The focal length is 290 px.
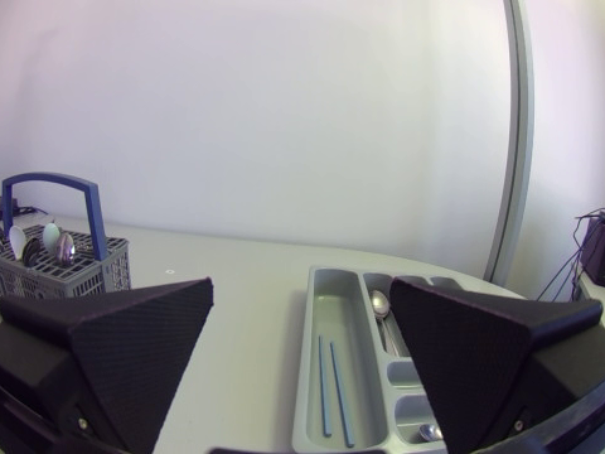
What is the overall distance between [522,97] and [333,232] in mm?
652

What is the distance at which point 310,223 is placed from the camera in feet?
2.68

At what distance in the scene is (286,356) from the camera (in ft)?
1.13

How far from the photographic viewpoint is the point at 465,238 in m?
0.85

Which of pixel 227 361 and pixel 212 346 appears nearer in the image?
pixel 227 361

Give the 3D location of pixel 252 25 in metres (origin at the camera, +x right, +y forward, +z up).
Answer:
(-0.144, 0.663, 0.571)

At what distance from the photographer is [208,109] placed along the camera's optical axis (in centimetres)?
72.3

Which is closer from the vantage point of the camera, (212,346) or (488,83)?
(212,346)

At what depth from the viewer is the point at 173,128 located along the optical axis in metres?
0.73

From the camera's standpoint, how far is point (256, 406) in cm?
25.6

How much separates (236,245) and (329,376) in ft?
1.62

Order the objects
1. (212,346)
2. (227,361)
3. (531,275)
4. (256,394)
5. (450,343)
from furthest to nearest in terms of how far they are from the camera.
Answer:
(531,275) → (212,346) → (227,361) → (256,394) → (450,343)

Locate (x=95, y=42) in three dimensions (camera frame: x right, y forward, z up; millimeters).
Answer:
(-716, 630, 619)

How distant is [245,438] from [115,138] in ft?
2.88

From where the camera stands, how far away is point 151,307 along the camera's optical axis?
0.209 feet

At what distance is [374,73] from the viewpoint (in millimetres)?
713

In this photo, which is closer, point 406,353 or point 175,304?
point 175,304

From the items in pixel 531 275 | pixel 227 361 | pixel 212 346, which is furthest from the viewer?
pixel 531 275

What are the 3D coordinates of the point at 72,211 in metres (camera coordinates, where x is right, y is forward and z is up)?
(-0.815, 0.774, 0.044)

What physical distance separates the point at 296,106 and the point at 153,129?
42.8 centimetres

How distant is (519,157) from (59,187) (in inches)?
56.15

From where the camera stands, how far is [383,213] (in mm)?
817

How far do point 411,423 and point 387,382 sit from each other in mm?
57
